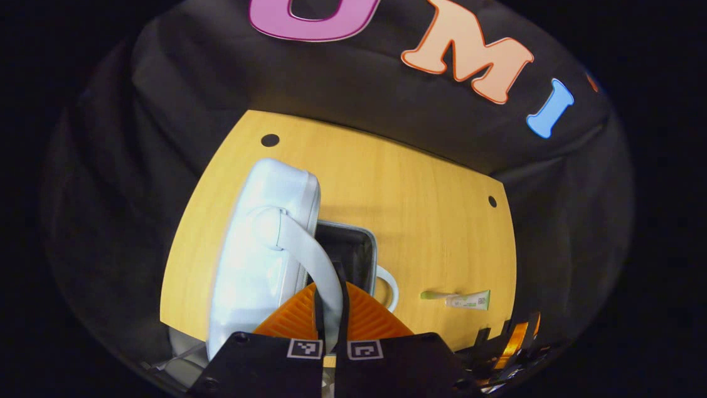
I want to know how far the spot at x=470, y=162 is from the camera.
0.674 meters.

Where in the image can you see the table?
x=424, y=184

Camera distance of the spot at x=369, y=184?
0.533 meters.

